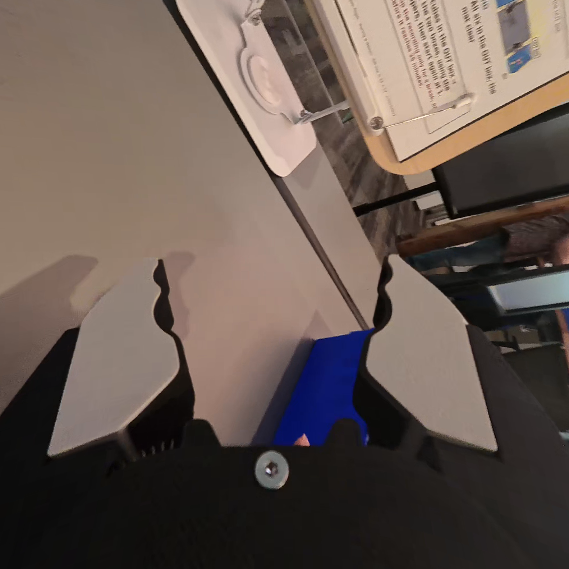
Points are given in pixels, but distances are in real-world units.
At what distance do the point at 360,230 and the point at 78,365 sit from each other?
541 mm

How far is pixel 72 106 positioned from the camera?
193mm

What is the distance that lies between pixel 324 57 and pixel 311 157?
106.83 inches

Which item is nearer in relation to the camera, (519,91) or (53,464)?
(53,464)

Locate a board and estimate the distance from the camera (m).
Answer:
(454, 35), 0.244 m

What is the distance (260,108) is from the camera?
360 mm

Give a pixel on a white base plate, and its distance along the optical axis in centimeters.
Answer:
(248, 72), 34.4 centimeters

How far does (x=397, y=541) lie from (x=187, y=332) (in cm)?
21.8

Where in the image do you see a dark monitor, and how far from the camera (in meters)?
[521, 154], 0.664 meters

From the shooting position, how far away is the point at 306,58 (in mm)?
2181

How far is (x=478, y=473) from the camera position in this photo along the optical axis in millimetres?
57

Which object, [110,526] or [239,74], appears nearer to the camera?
[110,526]

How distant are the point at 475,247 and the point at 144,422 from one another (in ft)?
9.25

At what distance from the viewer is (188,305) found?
0.24 m

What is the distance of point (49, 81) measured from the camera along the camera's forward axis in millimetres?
184

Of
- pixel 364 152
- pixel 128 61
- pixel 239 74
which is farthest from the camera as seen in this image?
pixel 364 152

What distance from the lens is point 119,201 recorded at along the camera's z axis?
0.21 m

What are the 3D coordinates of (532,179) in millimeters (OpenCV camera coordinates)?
(604, -259, 713)

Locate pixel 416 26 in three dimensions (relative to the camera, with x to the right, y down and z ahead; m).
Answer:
(0.113, -0.223, 0.240)

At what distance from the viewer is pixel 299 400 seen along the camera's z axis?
0.32 m

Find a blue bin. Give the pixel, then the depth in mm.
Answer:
[319, 390], 307 mm
